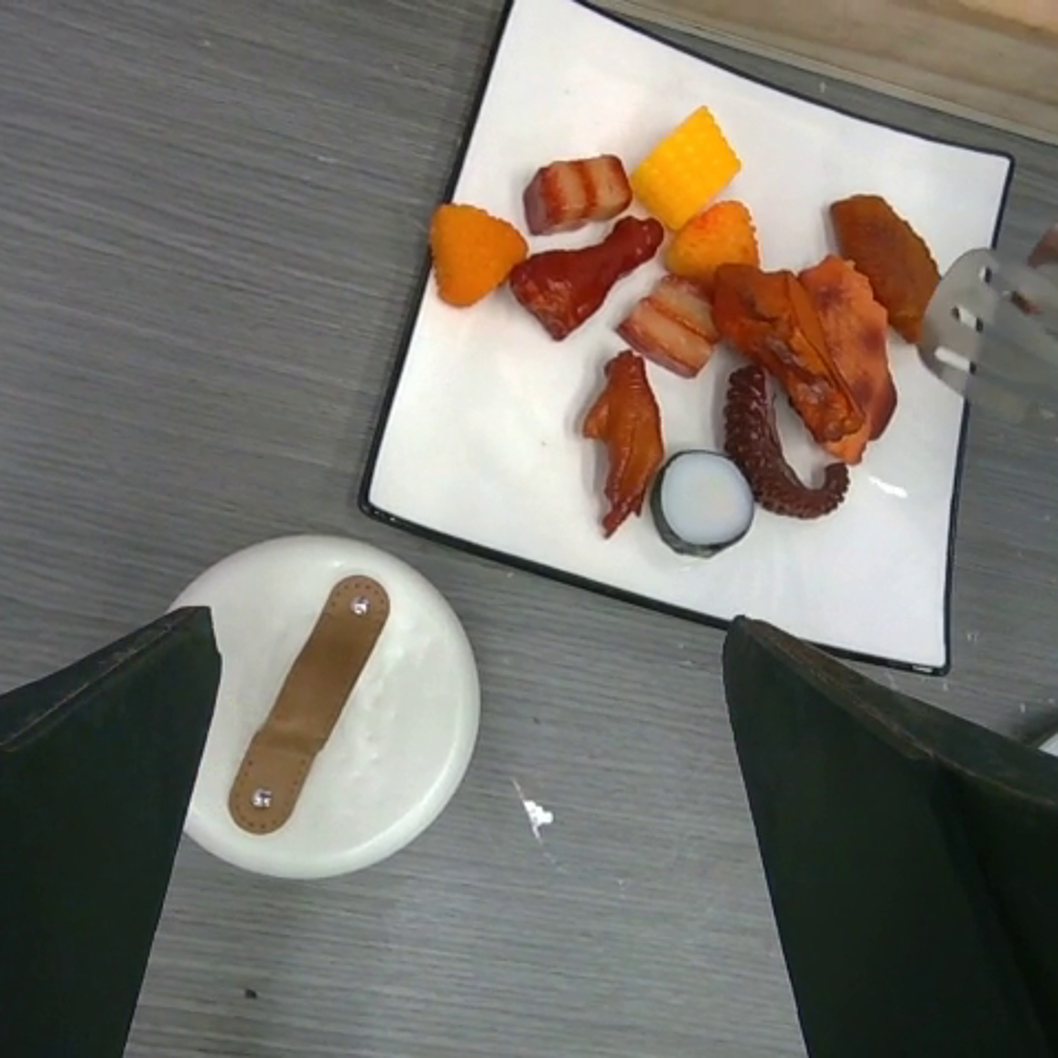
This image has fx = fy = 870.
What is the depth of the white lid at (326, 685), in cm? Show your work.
Actual size ≈ 10.3 cm
Endpoints: (315, 536), (341, 873)
Size in pixels = √((341 - 315)² + (873 - 536)²) = 338 px
Depth = focal length × actual size / size in pixels = 870 × 10.3 / 338 = 26.5 cm
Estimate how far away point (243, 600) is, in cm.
26.4
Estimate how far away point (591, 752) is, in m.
0.300
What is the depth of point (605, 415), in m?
0.294
